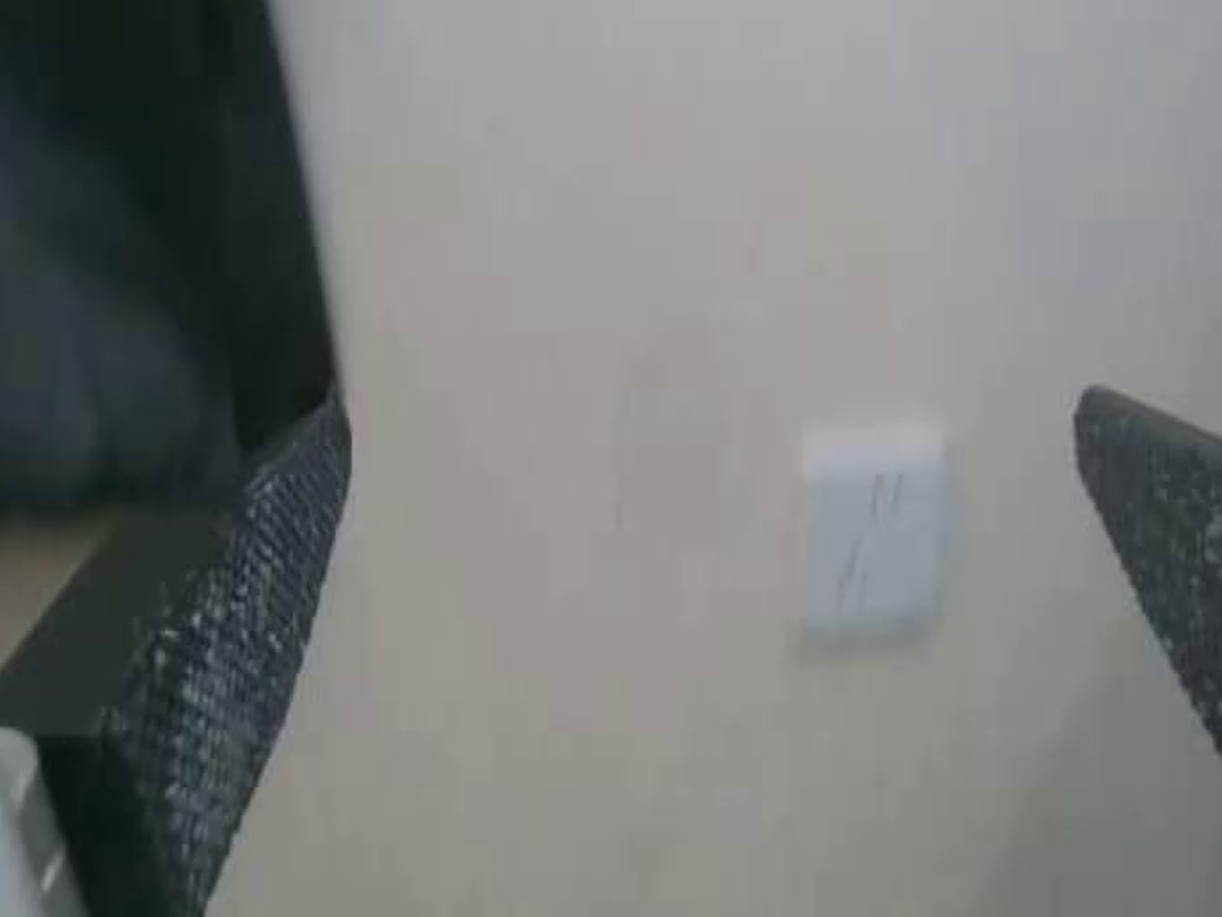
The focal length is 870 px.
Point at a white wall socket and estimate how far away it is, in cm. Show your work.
Pixel: (872, 532)
Edges: (801, 531), (945, 531)
Size in the image = 945 - 801 = 144 px
Physical size: about 8.9 cm
Depth = focal length * physical size / size in the image = 870 * 8.9 / 144 = 53.8 cm
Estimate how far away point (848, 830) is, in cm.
56.3
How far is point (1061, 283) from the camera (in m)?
0.48
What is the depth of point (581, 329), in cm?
45.0
